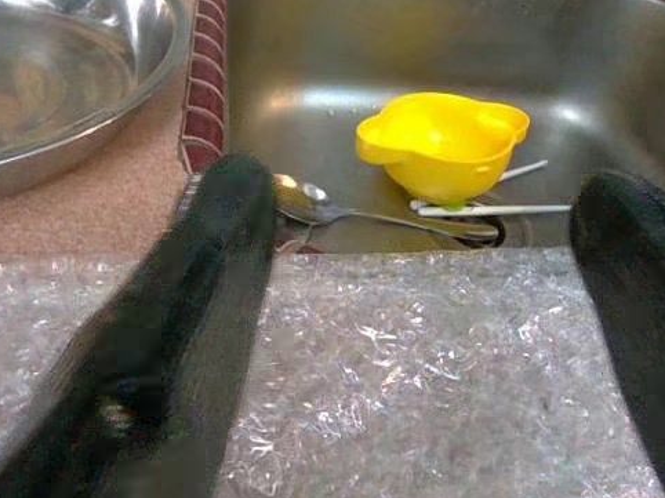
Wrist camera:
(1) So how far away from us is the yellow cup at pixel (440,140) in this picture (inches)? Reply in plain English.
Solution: The distance between the lens and the yellow cup at pixel (440,140) is 17.7 inches.
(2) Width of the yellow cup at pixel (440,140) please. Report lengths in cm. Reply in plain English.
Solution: The yellow cup at pixel (440,140) has a width of 11.6 centimeters.
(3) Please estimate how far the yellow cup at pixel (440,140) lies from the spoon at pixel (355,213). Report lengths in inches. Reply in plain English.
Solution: The estimated distance from the spoon at pixel (355,213) to the yellow cup at pixel (440,140) is 3.8 inches.
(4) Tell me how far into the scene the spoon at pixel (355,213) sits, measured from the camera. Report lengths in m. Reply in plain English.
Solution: The spoon at pixel (355,213) appears at a camera distance of 0.406 meters.
